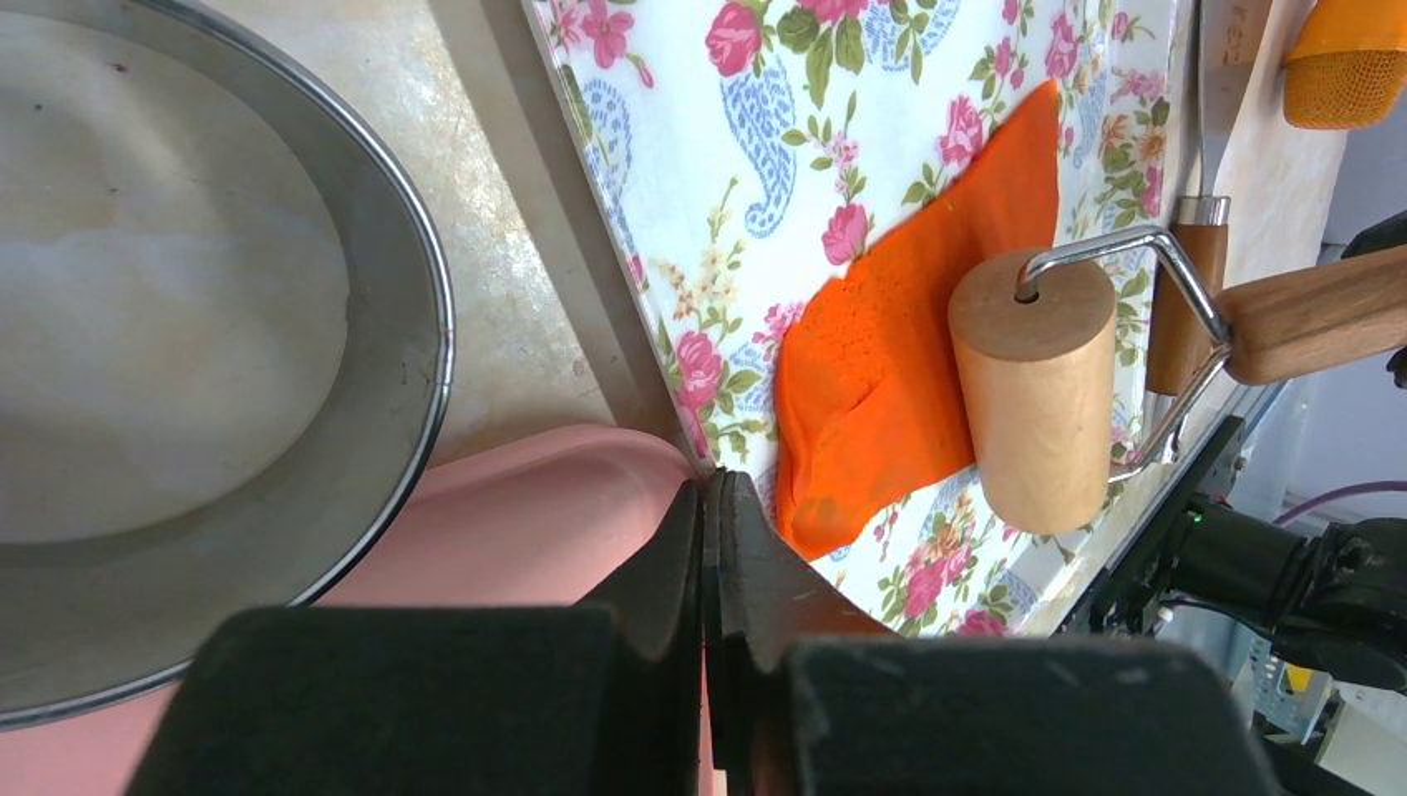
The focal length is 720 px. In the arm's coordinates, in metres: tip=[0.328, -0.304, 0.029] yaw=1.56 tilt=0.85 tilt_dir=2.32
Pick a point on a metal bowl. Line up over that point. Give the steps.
Metal bowl: at (115, 601)
Going straight down, the gripper lands at: (670, 466)
Gap right in the image ~ -0.097 m
Gap up in the image ~ 0.008 m (measured parallel to the ground, though from here the point appears below the landing spot)
Image right, in the arm's axes = (cos(yaw), sin(yaw)) = (cos(1.56), sin(1.56)) = (0.011, 1.000)
Image up, in the arm's axes = (-sin(yaw), cos(yaw)) = (-1.000, 0.011)
Move = gap right * image right + gap up * image up = -0.097 * (0.011, 1.000) + 0.008 * (-1.000, 0.011) = (-0.009, -0.097) m
Goal = tip + move = (0.328, -0.304) + (-0.009, -0.097) = (0.319, -0.401) m
Length of the move = sqrt((-0.009)**2 + (-0.097)**2) = 0.097 m
Lined up before the move (within 0.02 m)? 0.097 >= 0.02, so no
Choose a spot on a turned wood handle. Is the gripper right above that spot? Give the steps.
Turned wood handle: at (1316, 319)
Going straight down, the gripper lands at: (670, 466)
Gap right in the image ~ 0.162 m
Gap up in the image ~ 0.025 m
Image right, in the arm's axes = (cos(yaw), sin(yaw)) = (cos(1.56), sin(1.56)) = (0.011, 1.000)
Image up, in the arm's axes = (-sin(yaw), cos(yaw)) = (-1.000, 0.011)
Move = gap right * image right + gap up * image up = 0.162 * (0.011, 1.000) + 0.025 * (-1.000, 0.011) = (-0.023, 0.162) m
Goal = tip + move = (0.328, -0.304) + (-0.023, 0.162) = (0.305, -0.142) m
Length of the move = sqrt((-0.023)**2 + 0.162**2) = 0.164 m
Lined up (within 0.02 m)? 0.164 >= 0.02, so no
